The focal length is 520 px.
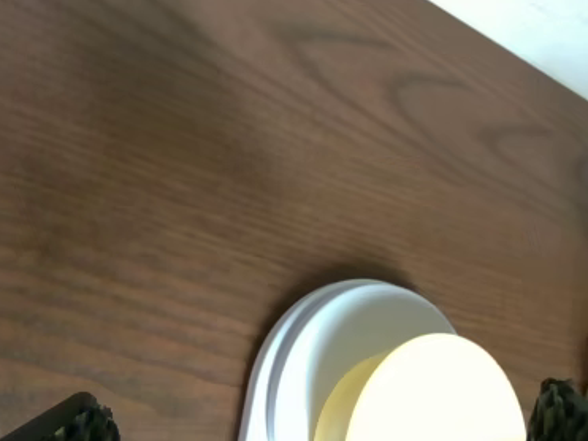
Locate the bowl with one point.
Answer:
(433, 430)

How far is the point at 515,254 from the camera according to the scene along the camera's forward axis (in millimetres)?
424

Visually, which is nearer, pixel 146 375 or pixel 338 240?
pixel 146 375

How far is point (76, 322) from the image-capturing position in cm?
24.8

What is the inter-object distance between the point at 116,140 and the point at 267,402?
0.158 meters

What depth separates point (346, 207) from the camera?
34.5 cm

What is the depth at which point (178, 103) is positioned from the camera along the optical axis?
0.990ft

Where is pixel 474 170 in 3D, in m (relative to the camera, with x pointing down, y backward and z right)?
(-0.041, -0.421, 0.150)

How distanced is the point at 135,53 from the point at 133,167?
6.7cm

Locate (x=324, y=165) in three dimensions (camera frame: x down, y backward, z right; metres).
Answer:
(-0.036, -0.343, 0.021)

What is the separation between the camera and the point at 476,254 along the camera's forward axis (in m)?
0.398

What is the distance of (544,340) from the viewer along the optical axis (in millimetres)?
417

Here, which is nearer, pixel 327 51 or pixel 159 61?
pixel 159 61

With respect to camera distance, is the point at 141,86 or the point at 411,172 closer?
the point at 141,86

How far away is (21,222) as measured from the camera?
0.247 meters

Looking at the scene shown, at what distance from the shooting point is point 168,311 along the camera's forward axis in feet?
0.888

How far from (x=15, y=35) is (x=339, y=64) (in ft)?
0.667

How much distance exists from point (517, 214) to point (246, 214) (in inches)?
10.15
